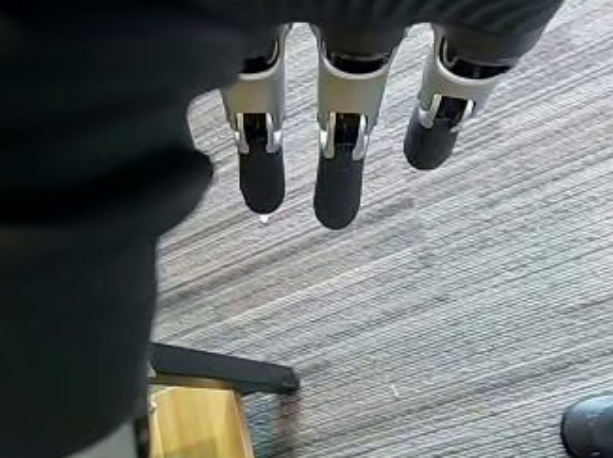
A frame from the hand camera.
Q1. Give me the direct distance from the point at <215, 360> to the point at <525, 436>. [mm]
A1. 277

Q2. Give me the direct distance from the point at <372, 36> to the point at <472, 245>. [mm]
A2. 490

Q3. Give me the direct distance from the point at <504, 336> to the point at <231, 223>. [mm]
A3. 330

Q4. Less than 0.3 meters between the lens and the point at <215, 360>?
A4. No

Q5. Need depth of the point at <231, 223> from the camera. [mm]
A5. 679

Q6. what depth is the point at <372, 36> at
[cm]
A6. 9.4

